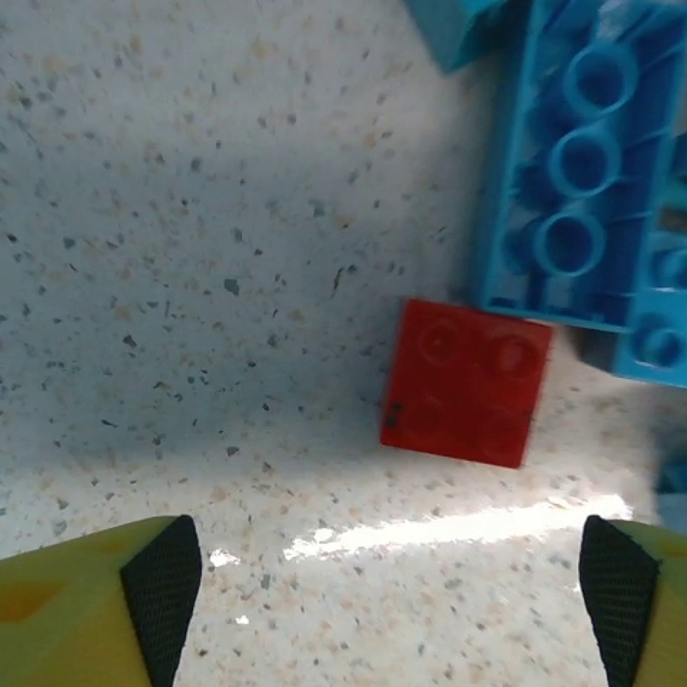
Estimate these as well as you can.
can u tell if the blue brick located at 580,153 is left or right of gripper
right

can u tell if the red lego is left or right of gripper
right

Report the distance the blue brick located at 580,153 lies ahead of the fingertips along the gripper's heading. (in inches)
2 inches

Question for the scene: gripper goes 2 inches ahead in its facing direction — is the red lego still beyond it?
no

